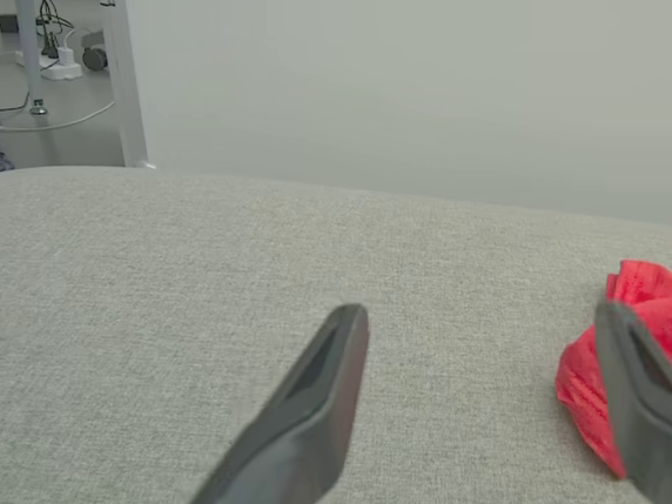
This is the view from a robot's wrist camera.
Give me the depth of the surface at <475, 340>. about 288mm
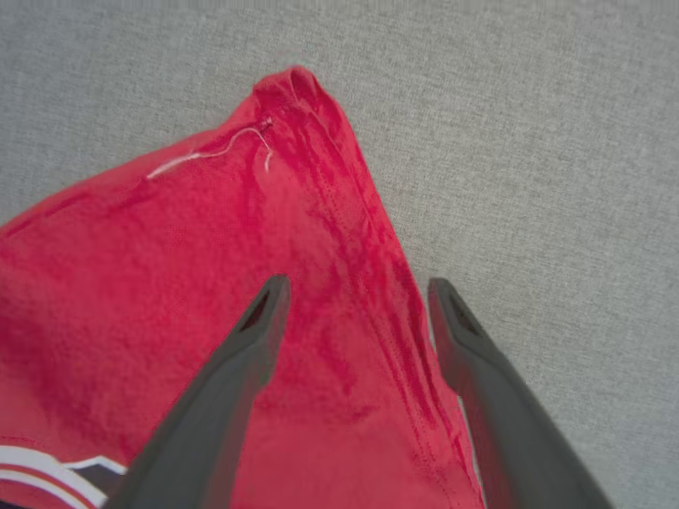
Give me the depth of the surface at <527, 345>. about 170mm
